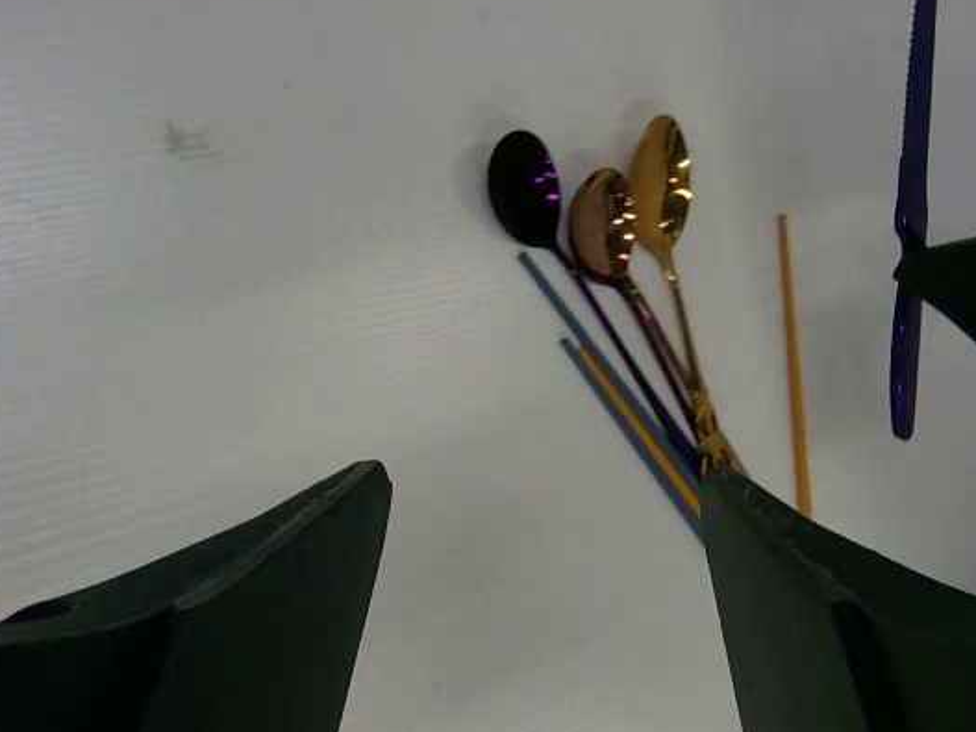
When laying out callouts, which side of the thin orange stick seen at (x=784, y=223), right or left, is farther from the gripper? -> right
If the image were rotated 180 degrees in its own plane, which side of the thin orange stick seen at (x=784, y=223) would the spoon seen at (x=525, y=180) be on, right or left? -> right
